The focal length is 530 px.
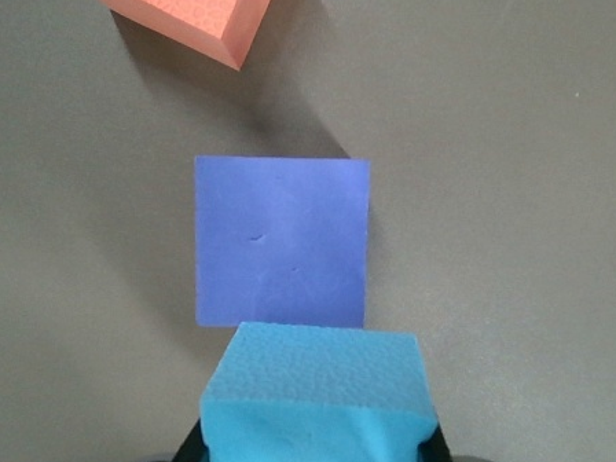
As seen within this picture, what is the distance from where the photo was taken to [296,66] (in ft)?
0.78

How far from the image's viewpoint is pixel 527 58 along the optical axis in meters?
0.24

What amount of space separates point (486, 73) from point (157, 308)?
185 mm

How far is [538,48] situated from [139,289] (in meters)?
0.21

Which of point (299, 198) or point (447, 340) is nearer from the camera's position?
point (299, 198)

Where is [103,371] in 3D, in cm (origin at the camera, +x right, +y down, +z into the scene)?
(-9.4, 6.6, 25.4)

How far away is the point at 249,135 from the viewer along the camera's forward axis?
0.791 ft

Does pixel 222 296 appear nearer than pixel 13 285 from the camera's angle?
Yes

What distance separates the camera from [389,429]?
0.13 meters

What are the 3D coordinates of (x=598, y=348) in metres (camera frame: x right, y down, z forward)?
(0.148, 0.060, 0.256)

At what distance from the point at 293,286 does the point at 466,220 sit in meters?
0.10

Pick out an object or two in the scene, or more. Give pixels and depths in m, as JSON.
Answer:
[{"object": "purple cube", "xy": [279, 241], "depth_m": 0.188}, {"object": "light blue cube", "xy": [310, 439], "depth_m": 0.129}]

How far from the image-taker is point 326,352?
154 mm

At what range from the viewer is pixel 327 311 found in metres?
0.19

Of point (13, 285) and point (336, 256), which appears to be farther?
point (13, 285)

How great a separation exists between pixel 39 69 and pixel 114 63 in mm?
31

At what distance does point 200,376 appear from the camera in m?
0.26

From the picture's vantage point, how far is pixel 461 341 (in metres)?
0.26
